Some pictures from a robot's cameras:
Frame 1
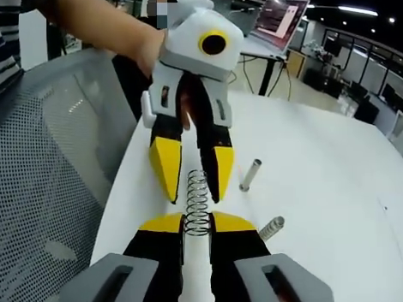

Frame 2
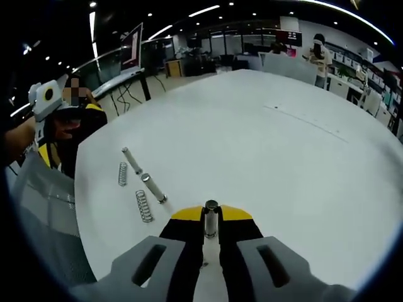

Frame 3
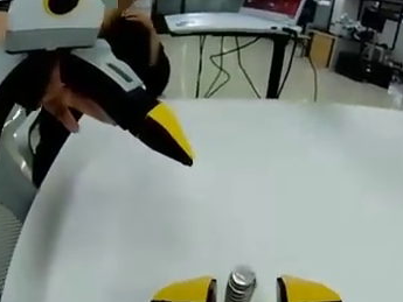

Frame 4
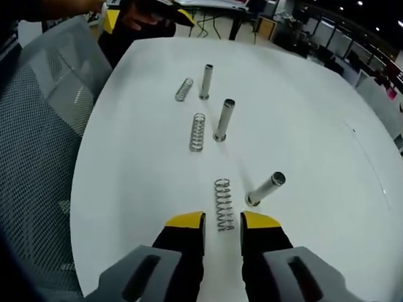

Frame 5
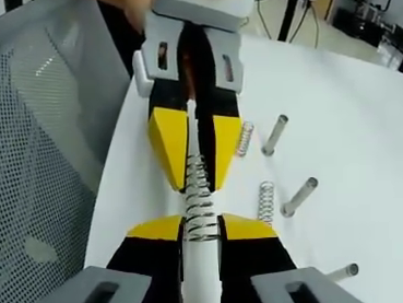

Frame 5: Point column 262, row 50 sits 49.9 centimeters from the camera.
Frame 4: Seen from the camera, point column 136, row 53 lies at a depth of 35.0 centimeters.
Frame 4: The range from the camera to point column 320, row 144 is 21.5 centimeters.
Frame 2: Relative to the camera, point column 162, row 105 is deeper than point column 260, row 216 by 32.9 centimeters.
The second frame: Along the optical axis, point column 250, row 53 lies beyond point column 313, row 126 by 311.3 centimeters.
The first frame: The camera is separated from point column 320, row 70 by 382.8 centimeters.
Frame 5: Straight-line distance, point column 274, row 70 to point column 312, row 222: 32.7 centimeters.
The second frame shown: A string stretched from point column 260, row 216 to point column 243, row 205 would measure 2.9 centimeters.
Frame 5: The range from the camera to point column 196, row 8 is 14.4 centimeters.
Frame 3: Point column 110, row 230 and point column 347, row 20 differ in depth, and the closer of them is point column 110, row 230.
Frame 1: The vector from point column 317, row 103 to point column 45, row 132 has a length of 411.3 centimeters.
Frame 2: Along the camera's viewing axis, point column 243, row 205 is 16.8 centimeters out.
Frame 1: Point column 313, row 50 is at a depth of 382.3 centimeters.
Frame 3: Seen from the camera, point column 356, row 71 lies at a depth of 400.6 centimeters.
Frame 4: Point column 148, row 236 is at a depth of 12.2 centimeters.
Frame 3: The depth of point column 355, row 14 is 430.2 centimeters.
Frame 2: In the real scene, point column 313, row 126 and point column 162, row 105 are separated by 52.6 centimeters, point to point.
